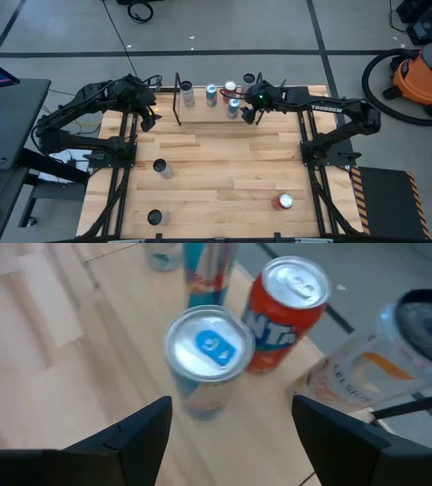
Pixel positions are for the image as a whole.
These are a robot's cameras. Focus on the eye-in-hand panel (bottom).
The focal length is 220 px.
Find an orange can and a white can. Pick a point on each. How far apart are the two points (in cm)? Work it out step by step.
Orange can: pixel (287, 310), depth ≈ 16.7 cm
White can: pixel (378, 371), depth ≈ 13.9 cm
Offset in the image plane ≈ 6.7 cm
Depth offset = 16.7 - 13.9 = 2.8 cm
Straight-line distance = √(offset in the image plane² + depth offset²) = √(6.7² + 2.8²) = 7.3 cm
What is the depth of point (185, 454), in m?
0.272
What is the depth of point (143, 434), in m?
0.072
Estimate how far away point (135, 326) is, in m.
0.290
